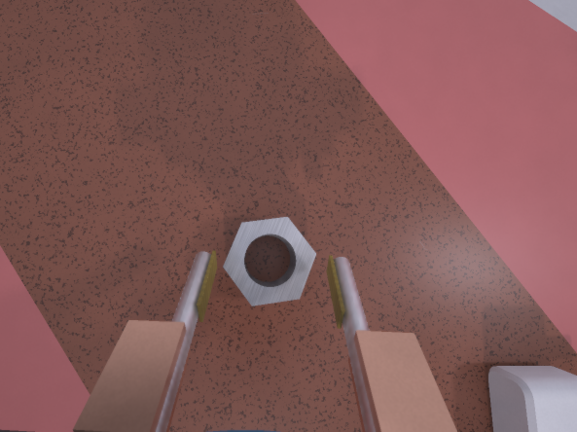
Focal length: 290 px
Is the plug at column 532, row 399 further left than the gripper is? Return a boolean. false
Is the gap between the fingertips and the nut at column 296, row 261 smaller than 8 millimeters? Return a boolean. false
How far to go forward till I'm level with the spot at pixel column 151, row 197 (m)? 0.041 meters along the approach axis.
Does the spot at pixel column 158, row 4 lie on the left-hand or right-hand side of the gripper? I'm going with left.
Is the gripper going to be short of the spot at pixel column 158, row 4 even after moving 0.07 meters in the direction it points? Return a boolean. true
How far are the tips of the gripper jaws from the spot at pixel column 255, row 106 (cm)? Close to 9.3 centimeters.
